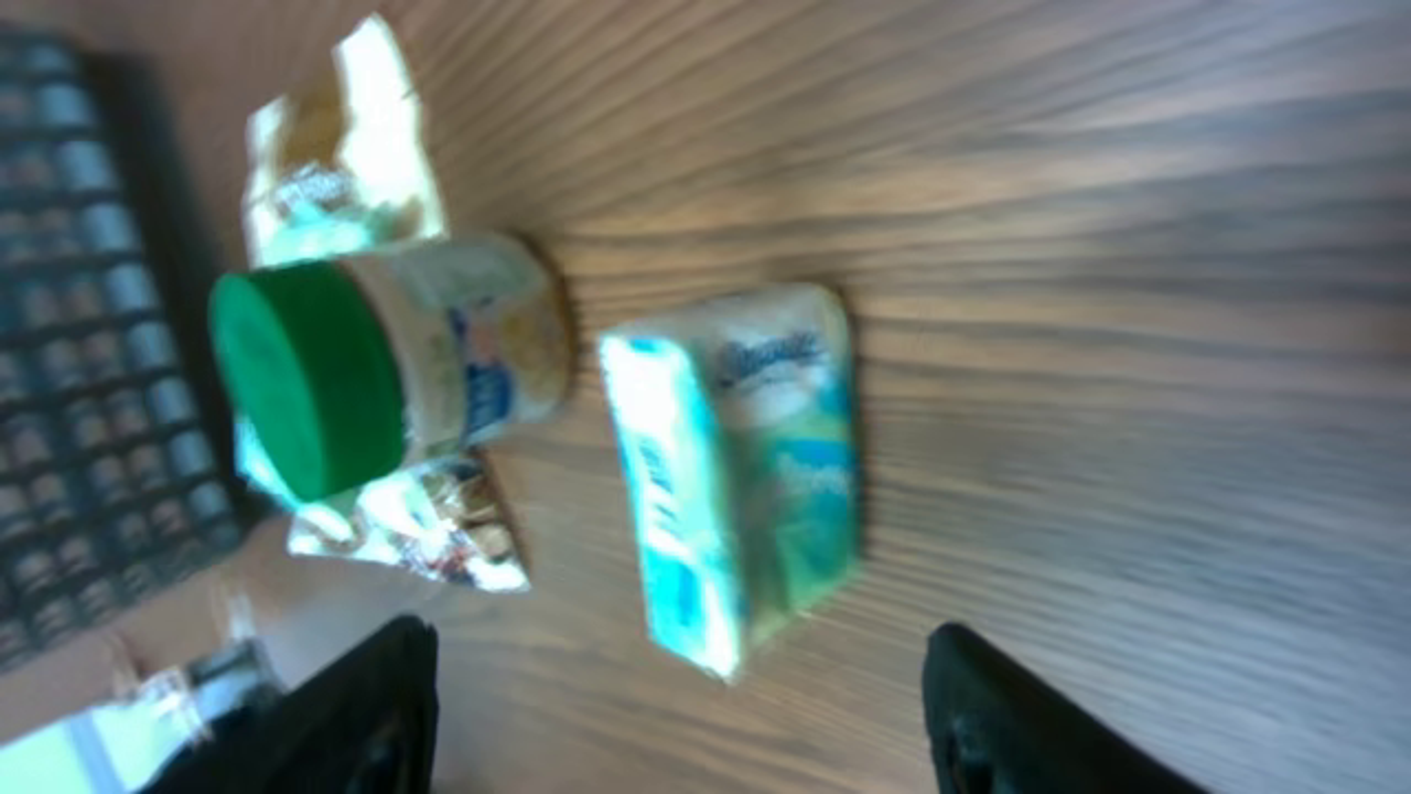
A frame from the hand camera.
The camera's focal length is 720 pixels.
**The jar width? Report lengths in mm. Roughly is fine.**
Maybe 60mm.

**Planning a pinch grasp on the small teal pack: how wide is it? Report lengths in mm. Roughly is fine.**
Somewhere near 53mm.

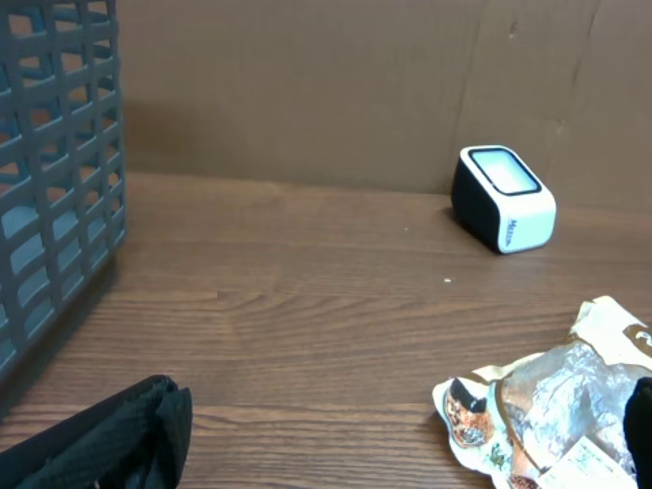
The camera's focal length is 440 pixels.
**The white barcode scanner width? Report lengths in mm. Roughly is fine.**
Maybe 144mm.

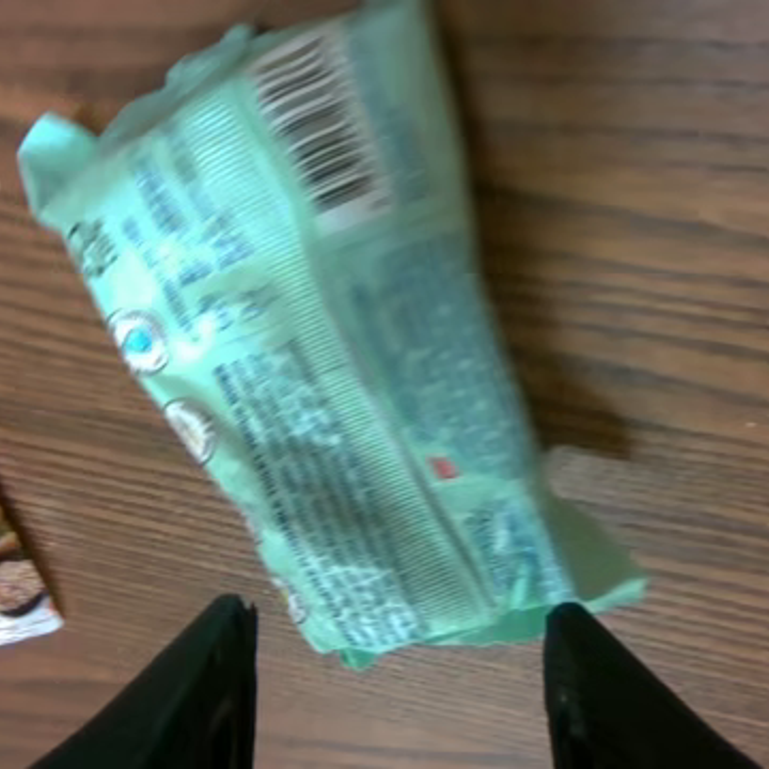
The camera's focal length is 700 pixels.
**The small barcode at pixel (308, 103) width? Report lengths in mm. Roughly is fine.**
Maybe 12mm.

